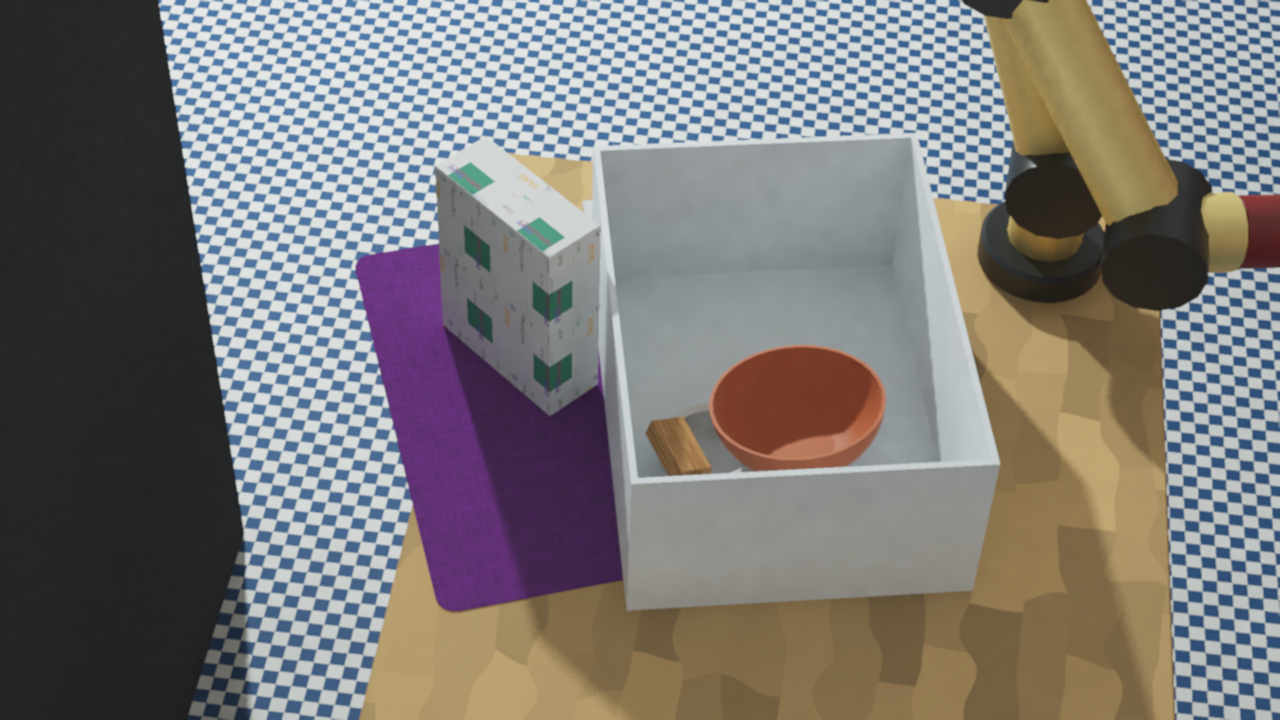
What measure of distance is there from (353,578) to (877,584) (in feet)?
3.452

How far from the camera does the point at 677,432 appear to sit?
204.6 cm

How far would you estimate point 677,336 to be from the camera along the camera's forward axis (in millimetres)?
2192

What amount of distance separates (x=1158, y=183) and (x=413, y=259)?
2.341 ft

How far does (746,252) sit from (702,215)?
69 mm

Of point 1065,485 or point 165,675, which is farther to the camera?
point 165,675

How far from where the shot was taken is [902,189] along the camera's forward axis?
218.9 cm

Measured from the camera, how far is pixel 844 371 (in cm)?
207.6

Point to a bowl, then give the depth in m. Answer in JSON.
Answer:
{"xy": [798, 408], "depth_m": 2.092}

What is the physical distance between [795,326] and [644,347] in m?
0.147

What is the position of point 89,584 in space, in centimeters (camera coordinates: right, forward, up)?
(-54.0, 227.4, -22.0)

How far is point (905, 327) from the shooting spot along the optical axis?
7.242 feet

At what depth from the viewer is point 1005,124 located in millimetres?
3474

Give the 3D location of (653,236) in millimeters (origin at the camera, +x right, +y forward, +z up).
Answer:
(13, 2205, 118)

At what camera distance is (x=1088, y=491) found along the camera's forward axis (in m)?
2.081

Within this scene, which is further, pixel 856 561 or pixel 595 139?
pixel 595 139

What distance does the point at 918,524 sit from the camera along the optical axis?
1.926 metres

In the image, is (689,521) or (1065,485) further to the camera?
(1065,485)
